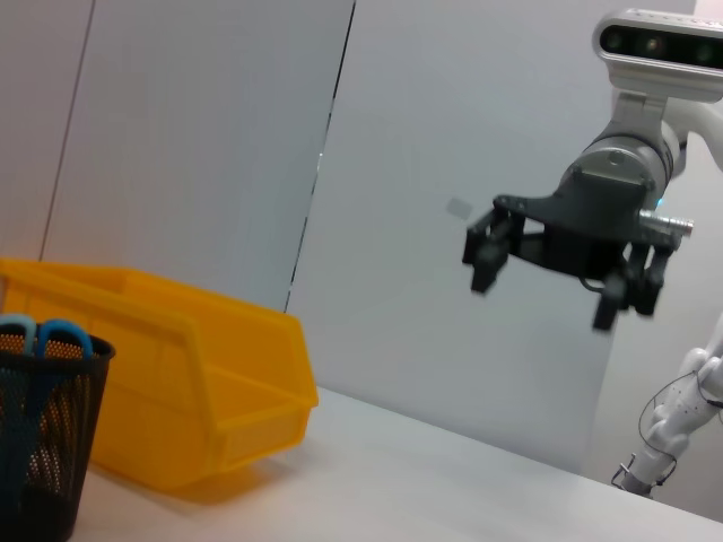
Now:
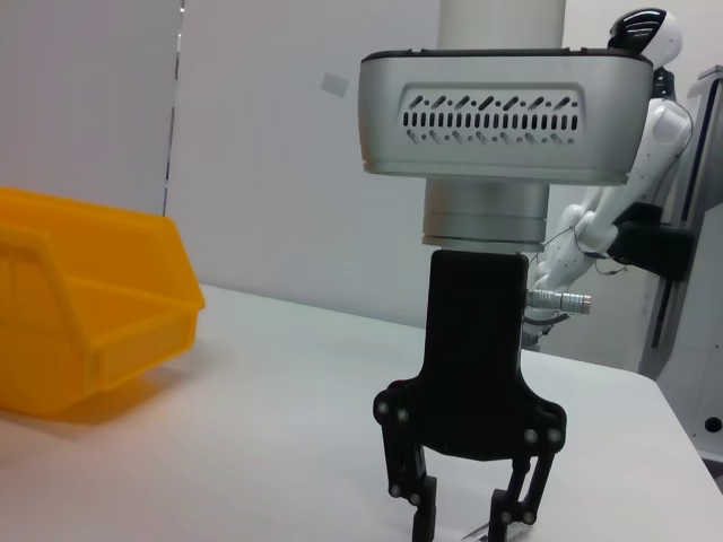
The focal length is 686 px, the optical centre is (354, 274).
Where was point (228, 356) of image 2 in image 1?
[332, 457]
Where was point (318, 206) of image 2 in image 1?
[431, 320]
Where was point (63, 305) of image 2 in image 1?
[199, 386]
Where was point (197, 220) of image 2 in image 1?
[314, 323]
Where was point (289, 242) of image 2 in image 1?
[399, 352]
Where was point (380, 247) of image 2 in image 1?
[489, 368]
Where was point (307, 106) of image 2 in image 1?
[430, 226]
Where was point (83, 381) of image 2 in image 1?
[204, 460]
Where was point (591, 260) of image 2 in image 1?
[714, 409]
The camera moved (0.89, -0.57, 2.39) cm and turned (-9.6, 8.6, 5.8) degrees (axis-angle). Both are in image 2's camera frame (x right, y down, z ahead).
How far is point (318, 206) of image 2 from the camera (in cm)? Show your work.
In image 1: (431, 320)
Lens distortion: small
Corrected for the turn = (431, 320) rotated by (9.6, -8.6, -5.8) degrees = (326, 202)
Parallax in x = 326 − 318 = 8 px, too small to triangulate
Depth ≈ 82.2 cm
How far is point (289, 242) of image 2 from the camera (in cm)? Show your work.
In image 1: (399, 352)
Lens distortion: small
Corrected for the turn = (399, 352) rotated by (9.6, -8.6, -5.8) degrees = (298, 237)
Parallax in x = 298 − 289 = 9 px, too small to triangulate
Depth ≈ 83.6 cm
